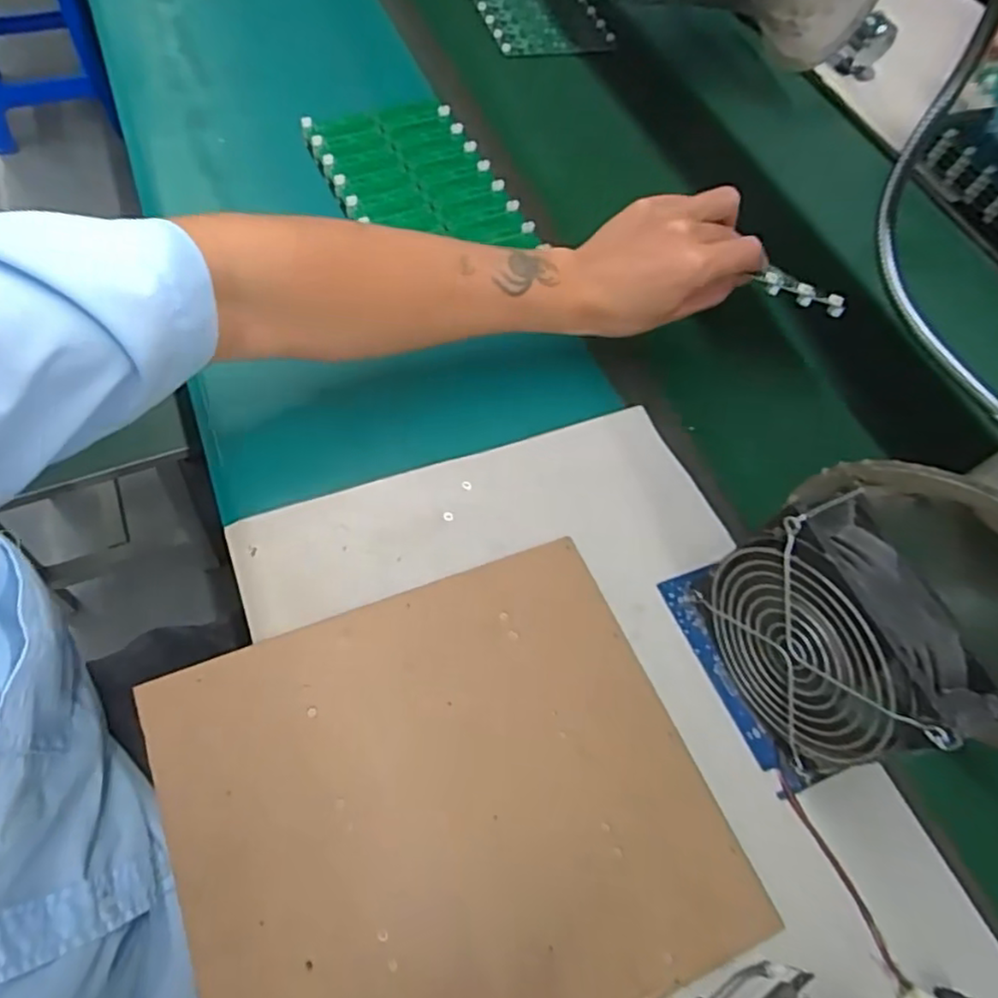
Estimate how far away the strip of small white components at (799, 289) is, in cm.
46.1
